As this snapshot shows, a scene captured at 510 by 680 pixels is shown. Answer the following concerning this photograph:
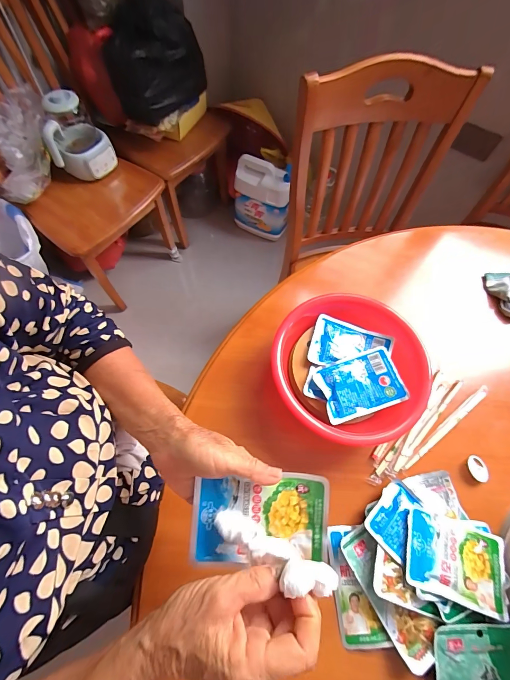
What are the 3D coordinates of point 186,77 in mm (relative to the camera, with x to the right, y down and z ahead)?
(-247, -947, 1107)

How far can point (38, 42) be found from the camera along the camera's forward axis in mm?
943

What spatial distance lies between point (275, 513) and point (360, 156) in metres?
0.883

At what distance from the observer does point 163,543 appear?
409 mm

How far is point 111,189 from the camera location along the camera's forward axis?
1.121 metres

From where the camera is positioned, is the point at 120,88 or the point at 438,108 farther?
the point at 120,88

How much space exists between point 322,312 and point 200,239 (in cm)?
116.3

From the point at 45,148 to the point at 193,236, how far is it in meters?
0.660

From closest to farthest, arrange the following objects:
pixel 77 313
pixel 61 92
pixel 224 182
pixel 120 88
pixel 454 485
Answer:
pixel 77 313, pixel 454 485, pixel 61 92, pixel 120 88, pixel 224 182

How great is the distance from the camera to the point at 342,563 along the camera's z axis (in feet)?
1.316

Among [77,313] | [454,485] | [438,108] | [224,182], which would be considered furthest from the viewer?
[224,182]

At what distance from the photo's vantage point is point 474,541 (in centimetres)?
39.9

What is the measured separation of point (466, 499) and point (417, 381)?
0.183m

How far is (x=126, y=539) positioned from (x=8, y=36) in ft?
4.468

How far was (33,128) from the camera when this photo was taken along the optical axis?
0.979 meters

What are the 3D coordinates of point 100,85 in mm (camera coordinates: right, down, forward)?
(-528, -872, 1049)

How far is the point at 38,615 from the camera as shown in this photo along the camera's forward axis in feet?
0.681

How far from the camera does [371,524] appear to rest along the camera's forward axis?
0.403m

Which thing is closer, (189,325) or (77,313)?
(77,313)

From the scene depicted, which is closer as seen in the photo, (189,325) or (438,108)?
(438,108)

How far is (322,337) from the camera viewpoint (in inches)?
19.74

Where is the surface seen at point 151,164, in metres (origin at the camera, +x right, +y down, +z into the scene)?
(-0.384, -0.650, 1.133)

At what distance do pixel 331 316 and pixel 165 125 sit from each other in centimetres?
106.7
